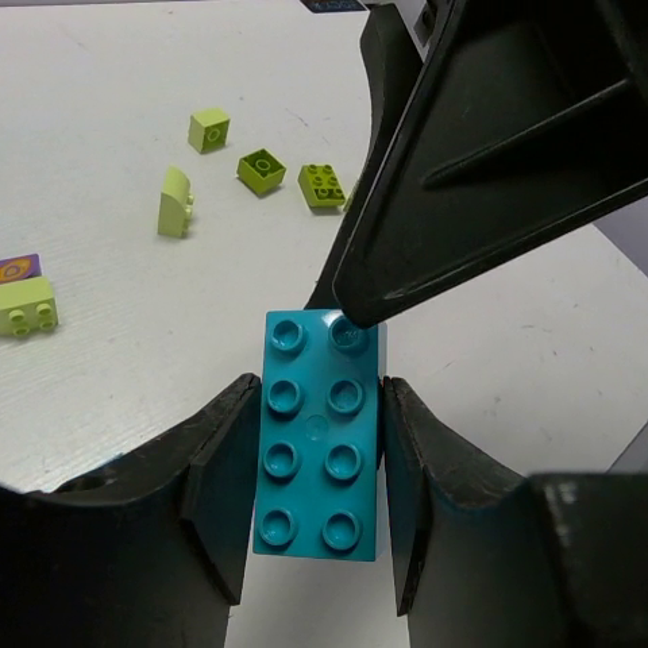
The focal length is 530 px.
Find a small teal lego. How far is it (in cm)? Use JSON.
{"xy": [323, 367], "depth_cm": 13.9}
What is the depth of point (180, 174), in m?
0.422
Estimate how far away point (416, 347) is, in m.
0.467
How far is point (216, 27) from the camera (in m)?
0.632
